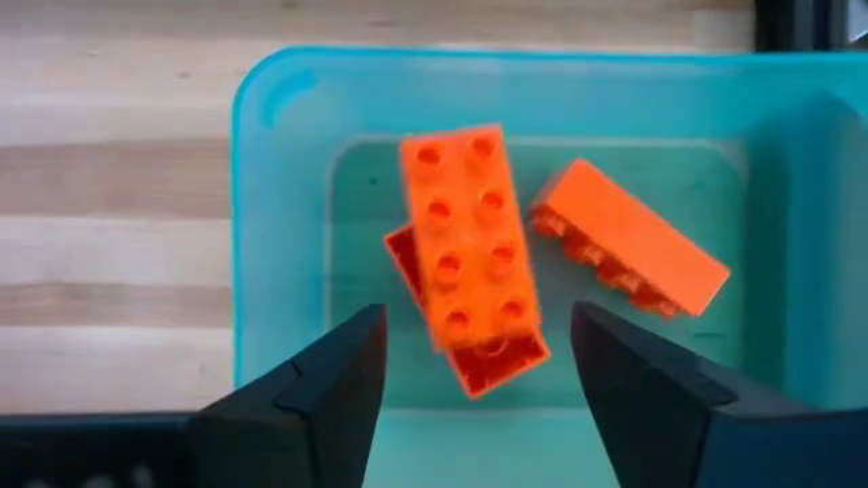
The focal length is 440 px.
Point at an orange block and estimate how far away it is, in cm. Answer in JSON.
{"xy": [463, 205], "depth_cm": 12.0}
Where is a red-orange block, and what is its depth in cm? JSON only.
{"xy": [490, 363], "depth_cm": 13.2}
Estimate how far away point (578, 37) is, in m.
0.179
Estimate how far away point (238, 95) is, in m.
0.109
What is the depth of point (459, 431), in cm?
17.9
